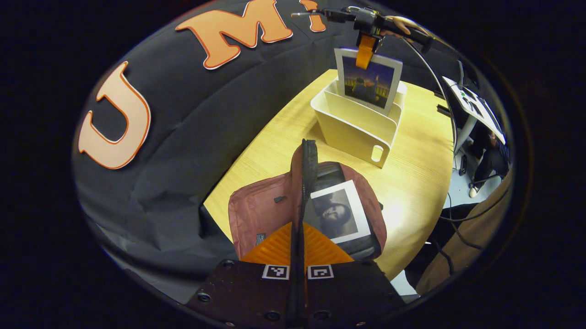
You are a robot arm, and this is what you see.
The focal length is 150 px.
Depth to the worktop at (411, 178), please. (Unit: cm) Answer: 34.6 cm.
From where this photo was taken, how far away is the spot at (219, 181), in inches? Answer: 22.8 in.
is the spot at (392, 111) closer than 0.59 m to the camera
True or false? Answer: True.
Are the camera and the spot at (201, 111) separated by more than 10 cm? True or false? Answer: True.
